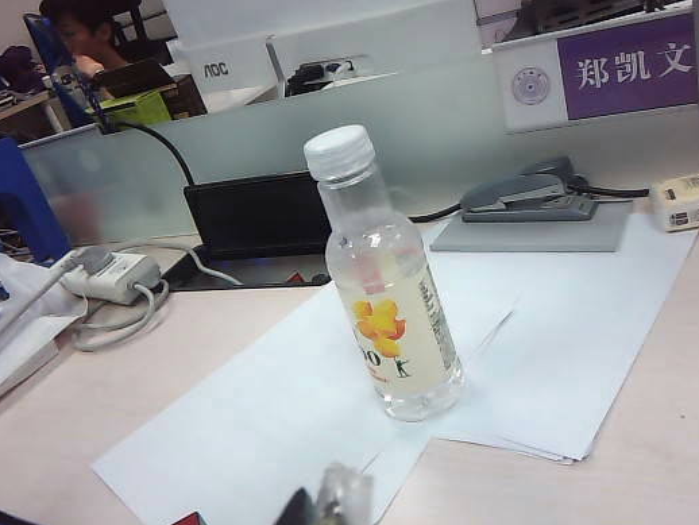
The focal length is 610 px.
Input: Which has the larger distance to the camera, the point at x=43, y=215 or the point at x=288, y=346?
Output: The point at x=43, y=215 is further.
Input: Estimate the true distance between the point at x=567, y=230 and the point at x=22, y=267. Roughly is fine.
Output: Looks like 27 in.
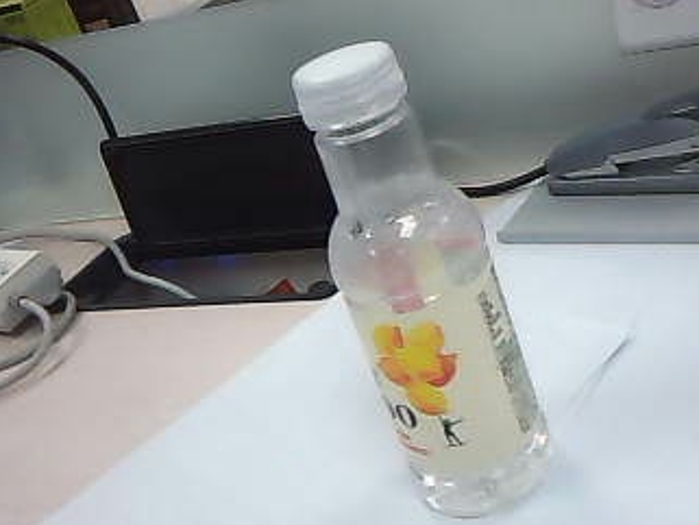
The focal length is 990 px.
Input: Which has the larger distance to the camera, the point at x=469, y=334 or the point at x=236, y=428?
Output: The point at x=236, y=428 is further.
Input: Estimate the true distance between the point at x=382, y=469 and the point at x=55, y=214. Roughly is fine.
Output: Looks like 22 in.
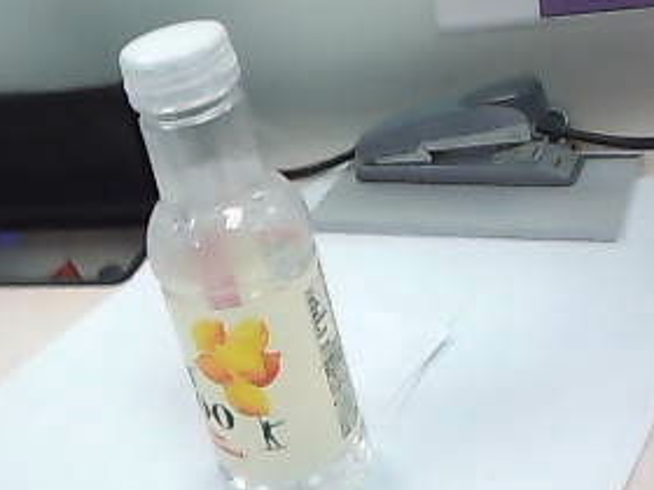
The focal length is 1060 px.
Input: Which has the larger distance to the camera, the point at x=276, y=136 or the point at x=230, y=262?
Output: The point at x=276, y=136 is further.
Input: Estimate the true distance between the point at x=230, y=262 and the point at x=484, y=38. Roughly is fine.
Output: Looks like 13 in.
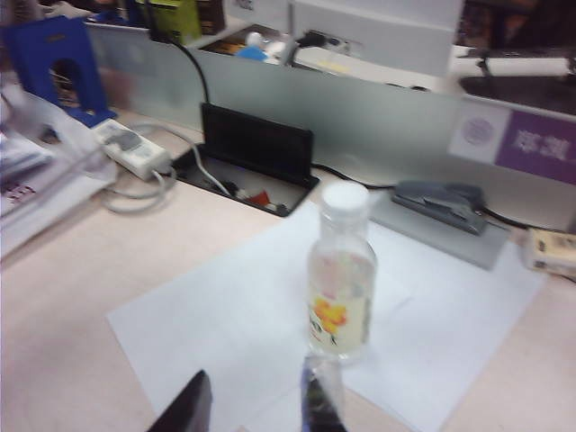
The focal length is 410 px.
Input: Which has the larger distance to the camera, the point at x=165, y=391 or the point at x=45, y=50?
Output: The point at x=45, y=50 is further.
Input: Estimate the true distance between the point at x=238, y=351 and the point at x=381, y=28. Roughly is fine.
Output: Looks like 21 in.
